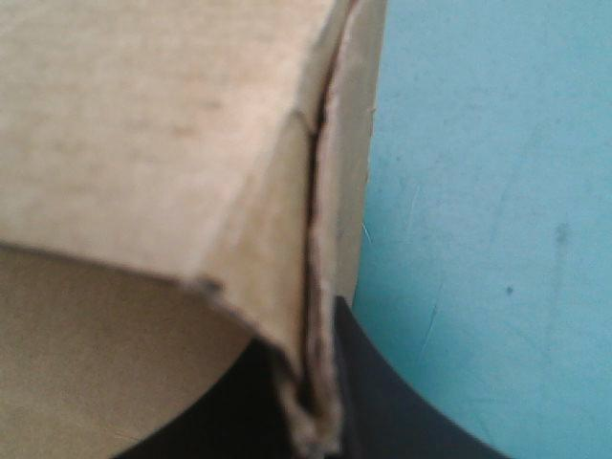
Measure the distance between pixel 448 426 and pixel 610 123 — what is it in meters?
0.22

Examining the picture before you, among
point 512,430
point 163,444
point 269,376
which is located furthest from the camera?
point 512,430

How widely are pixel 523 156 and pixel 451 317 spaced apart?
8.8 centimetres

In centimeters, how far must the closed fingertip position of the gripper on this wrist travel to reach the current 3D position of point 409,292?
12.5

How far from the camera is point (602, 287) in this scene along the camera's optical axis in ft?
0.73

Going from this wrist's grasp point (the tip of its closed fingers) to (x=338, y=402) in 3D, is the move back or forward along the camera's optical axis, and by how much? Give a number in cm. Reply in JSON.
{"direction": "back", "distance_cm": 4.6}

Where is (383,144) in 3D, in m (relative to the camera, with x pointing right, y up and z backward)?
(0.042, 0.033, -0.251)

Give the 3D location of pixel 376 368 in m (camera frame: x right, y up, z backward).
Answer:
(0.013, -0.029, -0.086)

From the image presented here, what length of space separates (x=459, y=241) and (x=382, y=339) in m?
0.06

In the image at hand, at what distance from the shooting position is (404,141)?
0.820 feet

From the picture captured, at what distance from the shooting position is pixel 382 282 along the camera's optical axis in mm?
239

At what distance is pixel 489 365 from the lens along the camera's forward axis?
0.23 metres

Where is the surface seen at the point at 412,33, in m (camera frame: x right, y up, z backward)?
(0.059, 0.095, -0.260)

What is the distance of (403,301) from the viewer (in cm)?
23.6

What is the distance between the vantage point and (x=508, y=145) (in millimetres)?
241

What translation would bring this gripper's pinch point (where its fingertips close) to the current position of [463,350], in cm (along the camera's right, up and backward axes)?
(7.5, -3.7, -10.6)

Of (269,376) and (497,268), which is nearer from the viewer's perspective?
(269,376)

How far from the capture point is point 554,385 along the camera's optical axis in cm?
21.9

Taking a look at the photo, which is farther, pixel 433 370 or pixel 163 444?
pixel 433 370

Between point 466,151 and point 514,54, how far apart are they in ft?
0.19

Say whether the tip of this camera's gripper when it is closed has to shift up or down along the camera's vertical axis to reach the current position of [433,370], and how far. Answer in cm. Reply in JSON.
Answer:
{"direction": "down", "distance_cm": 4.7}

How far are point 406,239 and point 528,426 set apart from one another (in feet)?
0.33

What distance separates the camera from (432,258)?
237mm

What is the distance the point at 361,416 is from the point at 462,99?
0.696 ft

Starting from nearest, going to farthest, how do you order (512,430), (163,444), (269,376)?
(163,444) < (269,376) < (512,430)

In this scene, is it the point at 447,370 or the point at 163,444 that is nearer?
the point at 163,444

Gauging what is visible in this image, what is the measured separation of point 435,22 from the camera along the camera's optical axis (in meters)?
0.26
